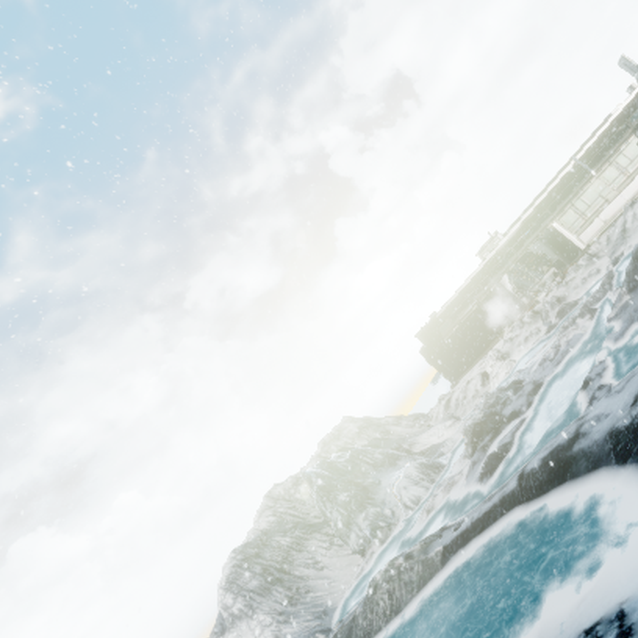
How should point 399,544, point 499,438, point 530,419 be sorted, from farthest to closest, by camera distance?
point 399,544 > point 499,438 > point 530,419

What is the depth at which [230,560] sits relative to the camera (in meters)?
28.0

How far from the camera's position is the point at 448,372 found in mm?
38599

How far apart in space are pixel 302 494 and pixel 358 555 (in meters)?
7.37

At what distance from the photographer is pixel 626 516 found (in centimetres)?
961

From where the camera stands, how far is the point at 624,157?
95.6ft

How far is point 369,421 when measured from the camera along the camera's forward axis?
122ft

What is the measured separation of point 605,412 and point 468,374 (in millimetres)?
24130

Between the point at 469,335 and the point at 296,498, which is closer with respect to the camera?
the point at 296,498

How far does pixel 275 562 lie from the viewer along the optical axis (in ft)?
90.6

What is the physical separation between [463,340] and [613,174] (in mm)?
15318

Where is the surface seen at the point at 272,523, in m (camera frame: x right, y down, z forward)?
(-2.55, 12.33, 31.67)

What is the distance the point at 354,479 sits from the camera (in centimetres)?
3048

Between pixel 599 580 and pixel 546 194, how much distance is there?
31.4 meters

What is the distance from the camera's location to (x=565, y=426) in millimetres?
15962

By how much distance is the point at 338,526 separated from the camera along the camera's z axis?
28373 millimetres

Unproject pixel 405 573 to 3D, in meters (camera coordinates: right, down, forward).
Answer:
(3.03, 8.47, 17.04)

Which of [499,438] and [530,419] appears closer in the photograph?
[530,419]

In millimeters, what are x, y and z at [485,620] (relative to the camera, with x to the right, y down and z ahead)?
(4017, 7098, 11899)

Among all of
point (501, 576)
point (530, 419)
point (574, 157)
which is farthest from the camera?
point (574, 157)

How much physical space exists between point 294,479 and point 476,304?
17.9 meters

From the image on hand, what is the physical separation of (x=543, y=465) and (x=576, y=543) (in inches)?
127

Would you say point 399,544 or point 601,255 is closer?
point 399,544
